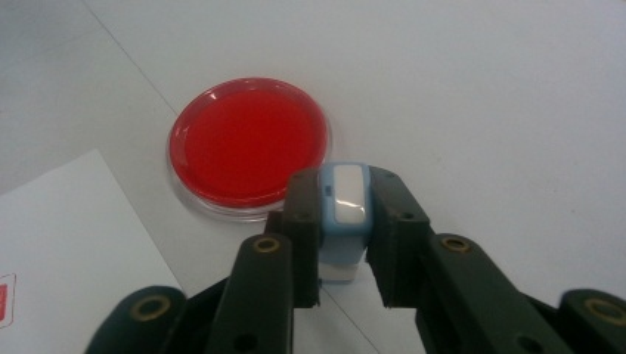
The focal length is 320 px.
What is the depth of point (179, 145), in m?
0.153
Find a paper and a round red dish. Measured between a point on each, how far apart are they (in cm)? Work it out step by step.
Paper: pixel (81, 257), depth ≈ 14.0 cm
Round red dish: pixel (248, 136), depth ≈ 15.7 cm
Difference across the image ≈ 9.0 cm
Depth difference = 15.7 − 14.0 = 1.7 cm
Total distance = √(difference across the image² + depth difference²) = √(9.0² + 1.7²) = 9.2 cm
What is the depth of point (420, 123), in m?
0.177
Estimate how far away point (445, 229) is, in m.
0.146
